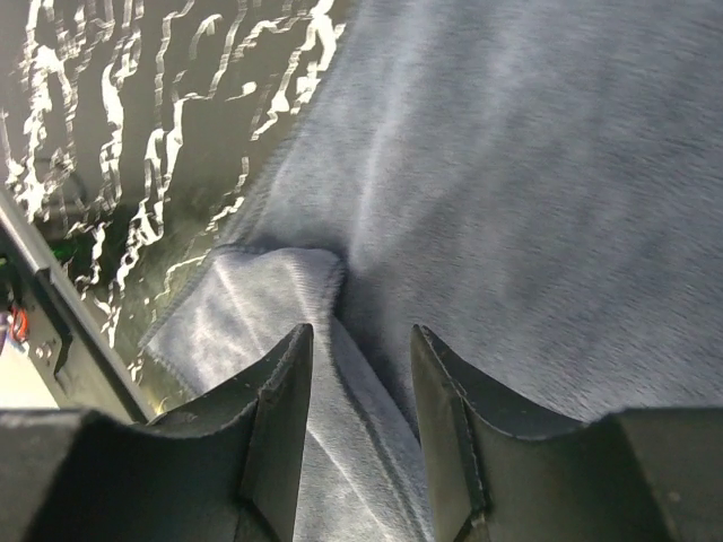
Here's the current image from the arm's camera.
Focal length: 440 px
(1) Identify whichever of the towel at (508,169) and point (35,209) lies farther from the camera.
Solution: Point (35,209)
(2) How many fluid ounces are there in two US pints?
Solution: There are 32 US fluid ounces in two US pints.
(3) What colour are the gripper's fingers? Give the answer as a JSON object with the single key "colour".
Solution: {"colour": "black"}
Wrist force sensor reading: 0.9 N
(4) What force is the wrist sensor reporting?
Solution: The wrist sensor is reporting a force of 0.9 N.
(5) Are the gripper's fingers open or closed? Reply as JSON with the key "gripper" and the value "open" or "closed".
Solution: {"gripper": "open"}
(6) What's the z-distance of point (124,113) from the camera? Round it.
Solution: About 27 cm
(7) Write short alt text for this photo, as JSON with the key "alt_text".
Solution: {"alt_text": "A robot gripper above a soft fabric with a folded corner, lying on a shiny surface."}
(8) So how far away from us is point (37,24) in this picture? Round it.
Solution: About 30 cm
